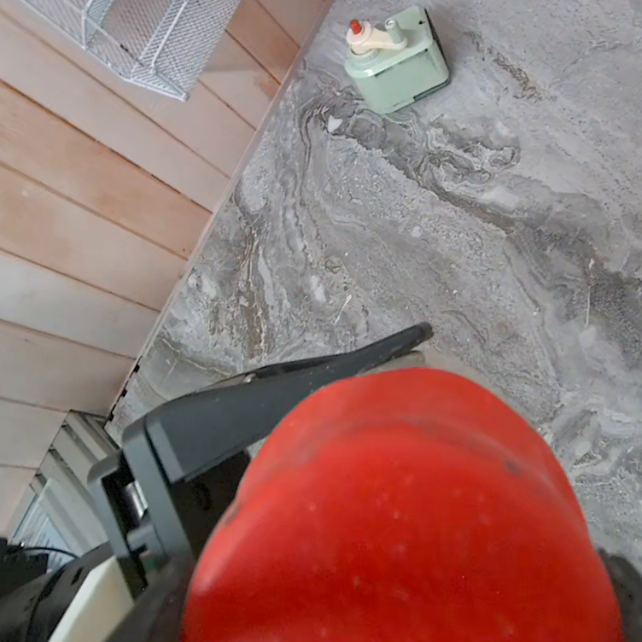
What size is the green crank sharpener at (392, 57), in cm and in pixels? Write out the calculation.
True span ≈ 8.6 cm
Edges: (349, 76), (437, 39)
Apparent span = √((437 - 349)² + (76 - 39)²) = 95 px
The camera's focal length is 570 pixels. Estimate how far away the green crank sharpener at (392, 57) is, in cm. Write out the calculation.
Distance from the camera = focal length × true span / apparent span = 570 × 8.6 / 95 = 51.6 cm
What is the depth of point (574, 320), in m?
0.423
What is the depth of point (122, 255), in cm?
68.1
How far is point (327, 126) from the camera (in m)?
0.632
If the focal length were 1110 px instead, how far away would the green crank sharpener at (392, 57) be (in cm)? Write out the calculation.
Distance from the camera = focal length × true span / apparent span = 1110 × 8.6 / 95 = 100.5 cm
